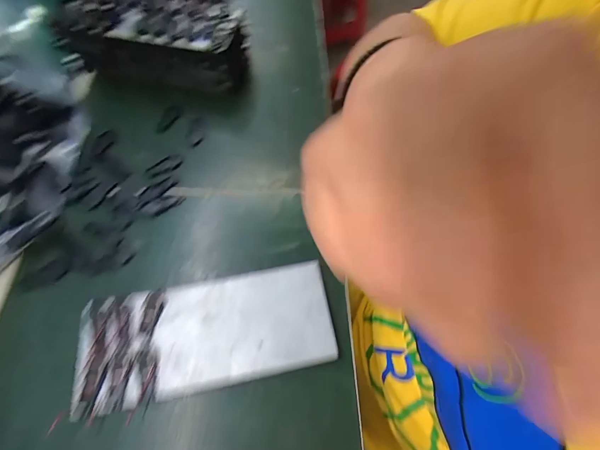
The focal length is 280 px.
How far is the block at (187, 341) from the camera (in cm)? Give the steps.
Edges: (74, 364), (329, 307)
Physical span ≈ 21.4 cm
Apparent span = √((329 − 74)² + (364 − 307)²) = 261 px
Distance from the camera = focal length × physical span ÷ apparent span = 280 × 21.4 ÷ 261 = 23.0 cm
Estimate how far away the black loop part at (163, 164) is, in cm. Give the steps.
Edges: (147, 176), (182, 157)
Physical span ≈ 4.3 cm
Apparent span = √((182 − 147)² + (176 − 157)²) = 40 px
Distance from the camera = focal length × physical span ÷ apparent span = 280 × 4.3 ÷ 40 = 30.1 cm
